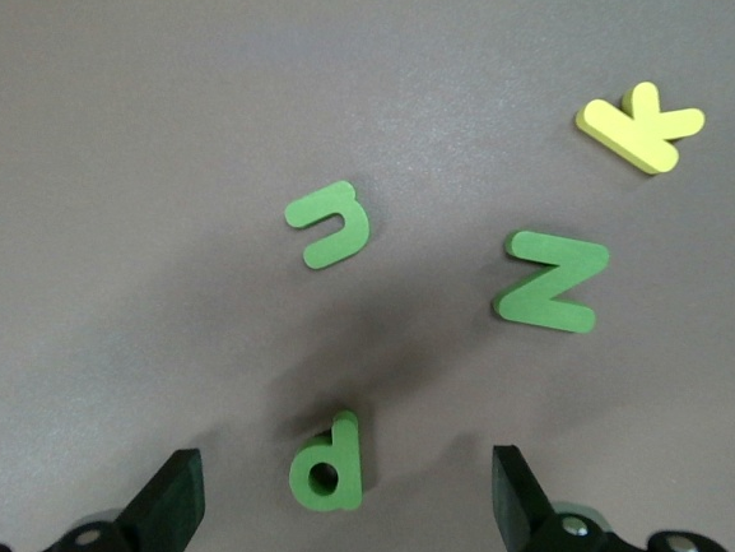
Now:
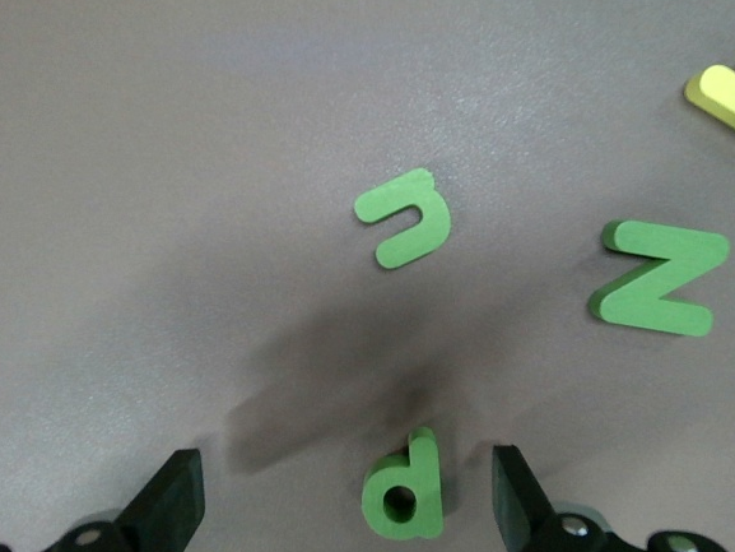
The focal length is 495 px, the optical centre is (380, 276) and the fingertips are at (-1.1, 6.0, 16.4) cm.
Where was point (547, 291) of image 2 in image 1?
[456, 291]
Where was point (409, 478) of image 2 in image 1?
[332, 456]
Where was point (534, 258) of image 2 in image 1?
[445, 262]
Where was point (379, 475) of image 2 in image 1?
[305, 453]
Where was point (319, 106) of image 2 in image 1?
[256, 123]
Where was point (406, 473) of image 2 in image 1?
[329, 451]
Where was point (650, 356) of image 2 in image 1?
[543, 350]
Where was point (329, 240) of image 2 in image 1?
[264, 242]
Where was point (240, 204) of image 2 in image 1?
[185, 209]
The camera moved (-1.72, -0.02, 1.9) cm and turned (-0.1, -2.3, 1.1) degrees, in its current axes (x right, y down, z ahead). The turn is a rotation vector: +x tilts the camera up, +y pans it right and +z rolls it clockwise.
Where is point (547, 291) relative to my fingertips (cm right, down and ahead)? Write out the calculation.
Match in image 1: (456, 291)
Lens distortion: small
Without the rotation = (456, 291) rotated by (0.1, 2.3, -1.1) degrees = (477, 289)
Parallax in x = 477 - 547 = -70 px
Pixels from centre = 477 - 380 = 97 px
Depth = (focal length * move right - pixels from centre * move ahead) / parallax = (495 * (-1.72) - 97 * 1.9) / (-70) = (-851.4 - 184.3) / (-70) = -1035.7 / (-70) = 14.8 cm
Right of the camera = (x - centre x) * depth / focal length = (547 - 380) * 14.8 / 495 = 5.0 cm
Down from the camera = (y - centre y) * depth / focal length = (291 - 276) * 14.8 / 495 = 0.4 cm
Offset = (right, down, depth) - fingertips = (5.0, 0.4, 14.8) - (-1.1, 6.0, 16.4) = (6.1, -5.6, -1.6) cm
Between the fingers? no
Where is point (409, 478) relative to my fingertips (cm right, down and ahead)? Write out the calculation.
Match in image 1: (332, 456)
Lens distortion: small
Without the rotation = (332, 456) rotated by (0.1, 2.3, -1.1) degrees = (355, 455)
Parallax in x = 355 - 409 = -54 px
Pixels from centre = 355 - 380 = -25 px
Depth = (focal length * move right - pixels from centre * move ahead) / parallax = (495 * (-1.72) - (-25) * 1.9) / (-54) = (-851.4 - (-47.5)) / (-54) = -803.9 / (-54) = 14.9 cm
Right of the camera = (x - centre x) * depth / focal length = (409 - 380) * 14.9 / 495 = 0.9 cm
Down from the camera = (y - centre y) * depth / focal length = (478 - 276) * 14.9 / 495 = 6.1 cm
Offset = (right, down, depth) - fingertips = (0.9, 6.1, 14.9) - (-1.1, 6.0, 16.4) = (2.0, 0.1, -1.5) cm
Between the fingers? yes
